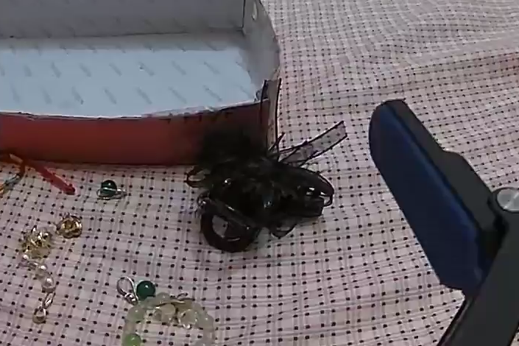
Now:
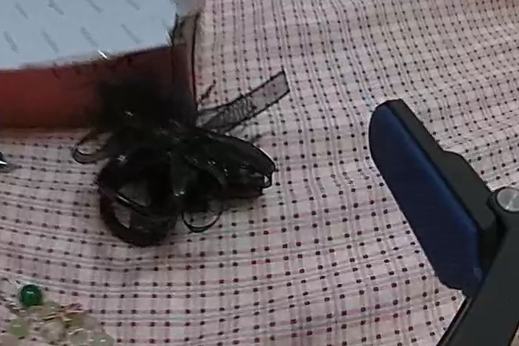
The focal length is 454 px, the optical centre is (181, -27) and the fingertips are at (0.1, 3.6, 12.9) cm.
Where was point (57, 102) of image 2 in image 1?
[164, 145]
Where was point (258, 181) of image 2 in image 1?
[319, 203]
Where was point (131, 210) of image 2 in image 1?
[226, 225]
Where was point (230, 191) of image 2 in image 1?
[299, 210]
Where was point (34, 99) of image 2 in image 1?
[145, 142]
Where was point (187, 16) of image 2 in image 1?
[269, 80]
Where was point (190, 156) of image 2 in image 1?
[273, 182]
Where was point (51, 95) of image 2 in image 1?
[161, 139]
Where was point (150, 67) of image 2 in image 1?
[242, 119]
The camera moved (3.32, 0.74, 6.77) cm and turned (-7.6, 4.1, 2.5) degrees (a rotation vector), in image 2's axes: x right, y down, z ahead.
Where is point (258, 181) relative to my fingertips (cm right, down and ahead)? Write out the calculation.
Match in image 1: (319, 203)
Lens distortion: too large to triangulate
Depth by eye ~ 16.7 cm
Right of the camera ~ 3.1 cm
Down from the camera ~ 8.3 cm
From the fingertips = (right, down, depth) - fingertips = (3.1, 8.3, 16.7) - (0.1, 3.6, 12.9) = (3.0, 4.7, 3.8) cm
Between the fingers? no
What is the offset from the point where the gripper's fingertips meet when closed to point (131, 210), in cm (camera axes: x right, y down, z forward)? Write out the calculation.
Match in image 1: (226, 225)
Lens distortion: too large to triangulate
Depth by eye ~ 16.1 cm
Right of the camera ~ -2.0 cm
Down from the camera ~ 9.4 cm
From the fingertips = (right, down, depth) - fingertips = (-2.0, 9.4, 16.1) - (0.1, 3.6, 12.9) = (-2.1, 5.8, 3.2) cm
Between the fingers? no
